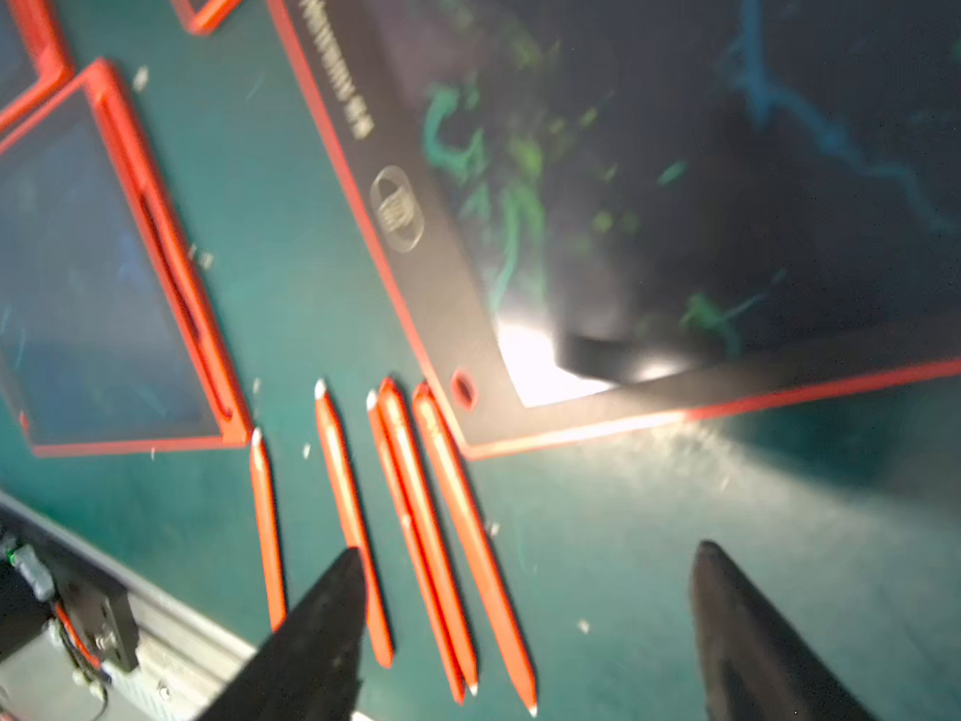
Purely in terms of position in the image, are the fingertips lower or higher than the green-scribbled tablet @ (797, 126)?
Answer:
Lower
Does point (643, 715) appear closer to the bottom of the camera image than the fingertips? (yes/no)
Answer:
Yes
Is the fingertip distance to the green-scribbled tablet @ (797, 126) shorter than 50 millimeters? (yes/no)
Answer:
No
